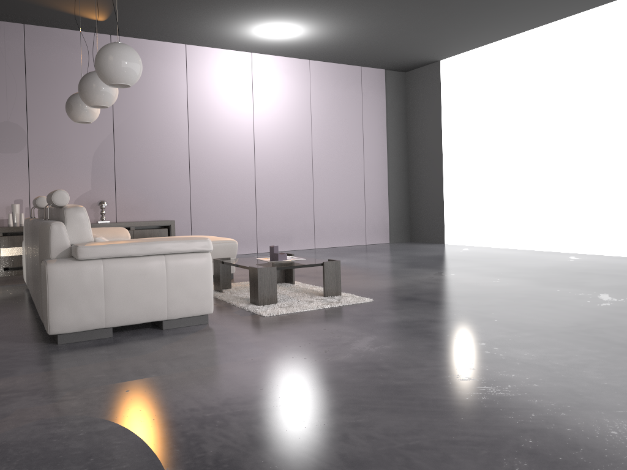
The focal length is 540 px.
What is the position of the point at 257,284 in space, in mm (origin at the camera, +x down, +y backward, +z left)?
(541, -3829, 396)

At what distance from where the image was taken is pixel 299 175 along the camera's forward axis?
8.48 metres

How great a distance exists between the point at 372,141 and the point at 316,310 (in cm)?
590

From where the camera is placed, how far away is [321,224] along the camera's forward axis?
8.68 m

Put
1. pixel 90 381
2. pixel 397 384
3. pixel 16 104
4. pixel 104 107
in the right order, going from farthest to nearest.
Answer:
pixel 16 104
pixel 104 107
pixel 90 381
pixel 397 384

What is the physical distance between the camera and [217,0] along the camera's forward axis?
5.99 m

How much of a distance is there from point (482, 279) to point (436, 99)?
15.7ft

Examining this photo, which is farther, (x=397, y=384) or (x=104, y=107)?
(x=104, y=107)

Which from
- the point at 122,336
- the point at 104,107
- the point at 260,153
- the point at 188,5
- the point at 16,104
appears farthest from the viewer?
the point at 260,153

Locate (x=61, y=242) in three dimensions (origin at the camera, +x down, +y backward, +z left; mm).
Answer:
(192, -3080, 1431)

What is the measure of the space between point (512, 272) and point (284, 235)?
3.87 metres

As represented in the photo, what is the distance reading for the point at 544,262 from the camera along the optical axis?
5982mm

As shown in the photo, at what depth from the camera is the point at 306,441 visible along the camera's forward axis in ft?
5.45

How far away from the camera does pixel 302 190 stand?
27.9 ft

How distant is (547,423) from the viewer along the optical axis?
1745 millimetres

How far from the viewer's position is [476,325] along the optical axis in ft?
10.2

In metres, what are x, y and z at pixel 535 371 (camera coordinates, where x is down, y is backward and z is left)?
(0.68, -2.26, -0.93)

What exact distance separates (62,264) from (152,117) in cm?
474

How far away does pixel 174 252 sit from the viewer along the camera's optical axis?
323 centimetres

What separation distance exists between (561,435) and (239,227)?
659 centimetres

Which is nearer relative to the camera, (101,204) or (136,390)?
(136,390)

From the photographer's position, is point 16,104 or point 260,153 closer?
point 16,104

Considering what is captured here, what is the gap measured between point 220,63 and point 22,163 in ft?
9.72
